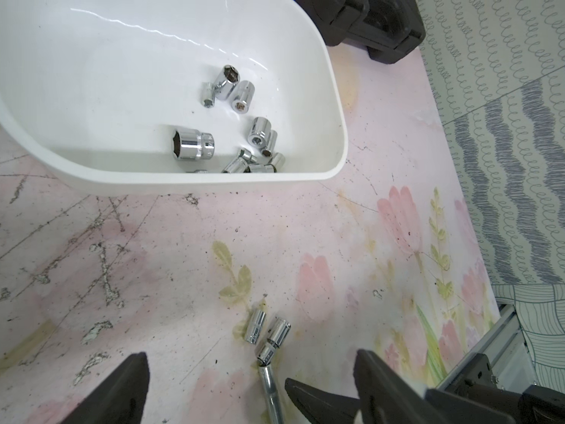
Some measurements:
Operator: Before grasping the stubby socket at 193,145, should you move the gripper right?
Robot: no
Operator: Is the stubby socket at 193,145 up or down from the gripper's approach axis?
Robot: You'd move up.
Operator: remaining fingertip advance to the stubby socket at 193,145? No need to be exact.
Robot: It's 15 cm.
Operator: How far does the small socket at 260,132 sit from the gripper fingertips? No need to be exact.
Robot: The small socket at 260,132 is 20 cm away.
